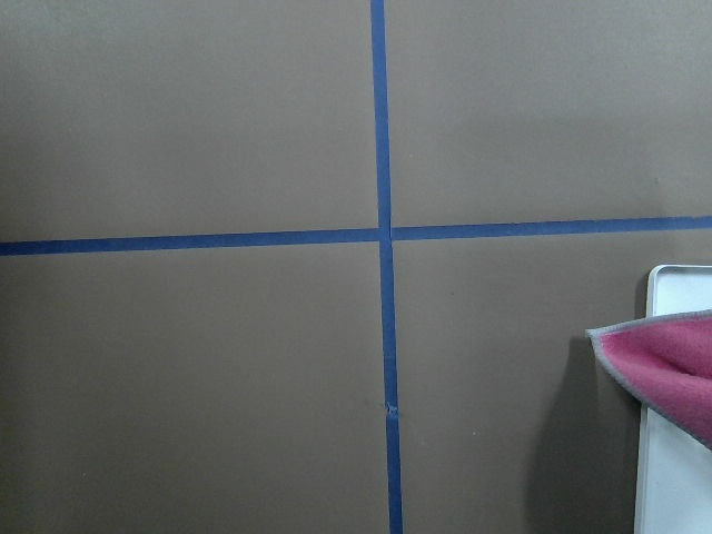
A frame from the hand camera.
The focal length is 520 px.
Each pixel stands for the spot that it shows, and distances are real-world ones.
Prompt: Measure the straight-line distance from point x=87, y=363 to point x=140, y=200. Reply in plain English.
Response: From point x=87, y=363 to point x=140, y=200 it is 12.9 cm.

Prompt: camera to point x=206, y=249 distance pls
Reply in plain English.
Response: The camera depth at point x=206, y=249 is 38.7 cm.

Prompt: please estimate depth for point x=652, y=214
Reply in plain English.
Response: The estimated depth of point x=652, y=214 from the camera is 39.0 cm.

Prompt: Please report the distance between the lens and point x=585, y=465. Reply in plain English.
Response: In camera coordinates, point x=585, y=465 has a depth of 39.7 cm.

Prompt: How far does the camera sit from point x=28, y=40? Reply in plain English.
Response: The estimated depth of point x=28, y=40 from the camera is 37.8 cm.

